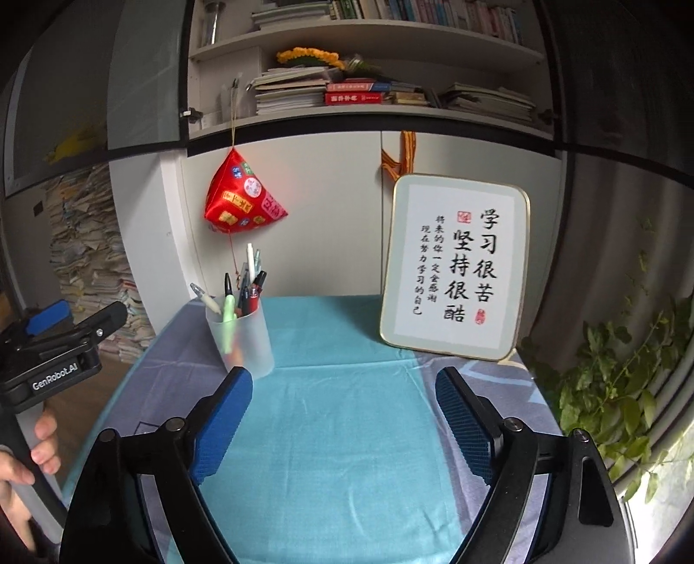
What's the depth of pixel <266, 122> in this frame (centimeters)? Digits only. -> 53
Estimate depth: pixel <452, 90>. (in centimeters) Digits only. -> 55
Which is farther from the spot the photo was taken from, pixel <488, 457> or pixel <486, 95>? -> pixel <486, 95>
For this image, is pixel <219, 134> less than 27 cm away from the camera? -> No.
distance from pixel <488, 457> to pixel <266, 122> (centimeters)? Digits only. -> 70
